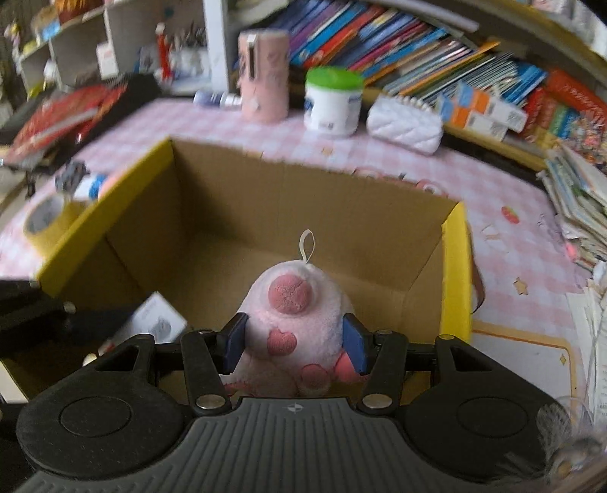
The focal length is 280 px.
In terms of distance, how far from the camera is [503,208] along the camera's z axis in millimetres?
356

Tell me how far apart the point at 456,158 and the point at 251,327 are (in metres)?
0.49

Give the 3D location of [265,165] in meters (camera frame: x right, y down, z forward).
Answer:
(-0.021, -0.066, 0.209)

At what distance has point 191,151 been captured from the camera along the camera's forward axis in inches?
8.64

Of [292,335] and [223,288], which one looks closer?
[292,335]

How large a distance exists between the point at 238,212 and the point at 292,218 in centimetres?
5.3

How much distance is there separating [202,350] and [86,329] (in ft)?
0.32

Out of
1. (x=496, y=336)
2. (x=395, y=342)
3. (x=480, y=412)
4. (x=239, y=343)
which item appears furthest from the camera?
(x=496, y=336)

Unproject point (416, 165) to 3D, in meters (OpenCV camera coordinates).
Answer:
(0.197, -0.137, 0.407)

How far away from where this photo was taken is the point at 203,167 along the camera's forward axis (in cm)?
22.9

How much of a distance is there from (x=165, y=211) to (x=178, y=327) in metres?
0.13

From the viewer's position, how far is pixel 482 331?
0.23 meters

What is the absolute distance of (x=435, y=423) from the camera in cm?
4.6

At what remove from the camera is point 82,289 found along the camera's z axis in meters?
0.17

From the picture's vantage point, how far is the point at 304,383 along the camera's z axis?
0.13 m

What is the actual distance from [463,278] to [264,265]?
7.45 inches

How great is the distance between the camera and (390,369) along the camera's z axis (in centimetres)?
7.0

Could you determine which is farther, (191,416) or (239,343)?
(239,343)

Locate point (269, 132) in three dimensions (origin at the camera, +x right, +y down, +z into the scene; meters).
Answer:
(-0.039, -0.203, 0.452)

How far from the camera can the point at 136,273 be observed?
22.4cm

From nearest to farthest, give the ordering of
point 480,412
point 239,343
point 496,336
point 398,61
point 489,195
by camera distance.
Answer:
point 480,412
point 239,343
point 496,336
point 489,195
point 398,61

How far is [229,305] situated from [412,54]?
546mm

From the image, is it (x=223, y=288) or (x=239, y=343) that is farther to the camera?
(x=223, y=288)
